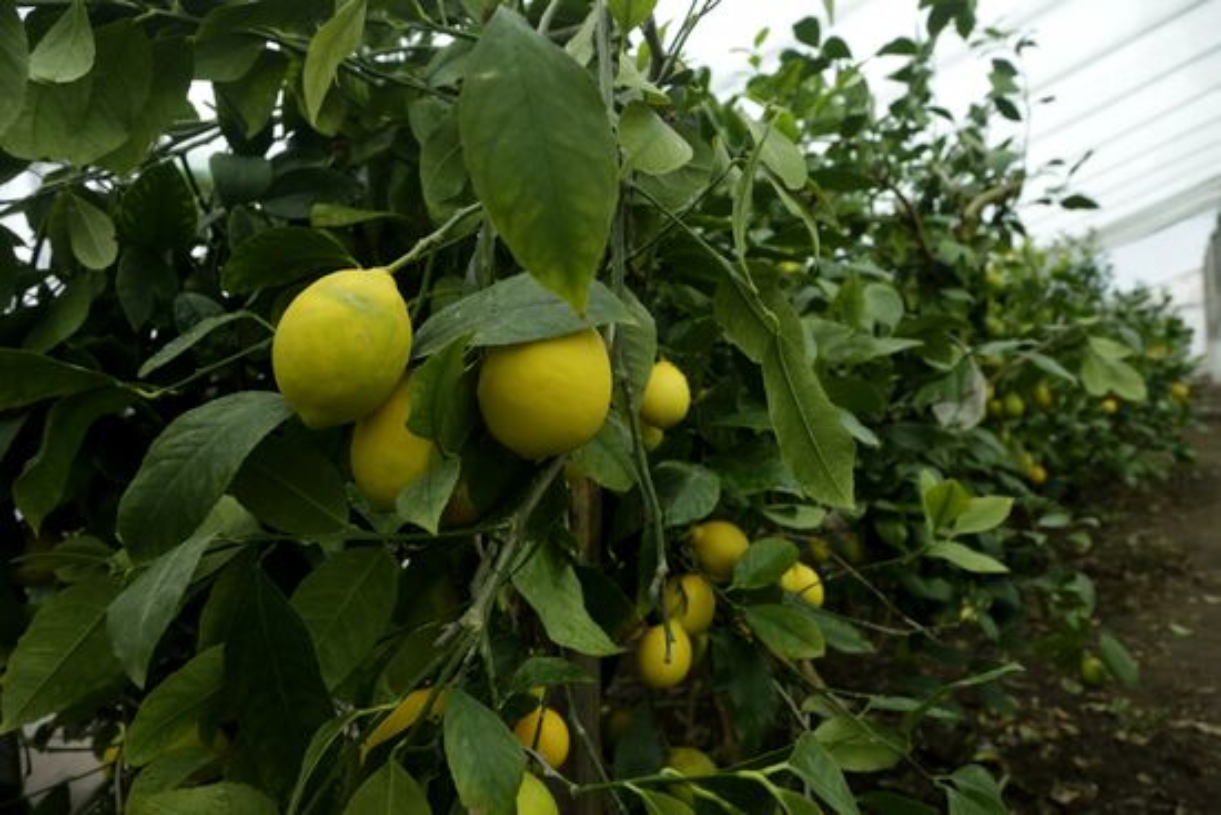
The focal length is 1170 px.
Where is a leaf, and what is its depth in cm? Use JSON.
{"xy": [540, 154], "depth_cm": 42.3}
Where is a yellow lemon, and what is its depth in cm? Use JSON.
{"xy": [342, 347], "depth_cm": 52.3}
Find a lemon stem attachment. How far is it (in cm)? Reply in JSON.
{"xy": [434, 238], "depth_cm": 58.0}
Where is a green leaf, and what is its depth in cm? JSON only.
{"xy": [271, 685], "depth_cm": 59.2}
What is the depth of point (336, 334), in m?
0.52
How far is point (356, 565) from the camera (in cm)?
65.0
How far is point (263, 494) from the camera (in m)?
0.61
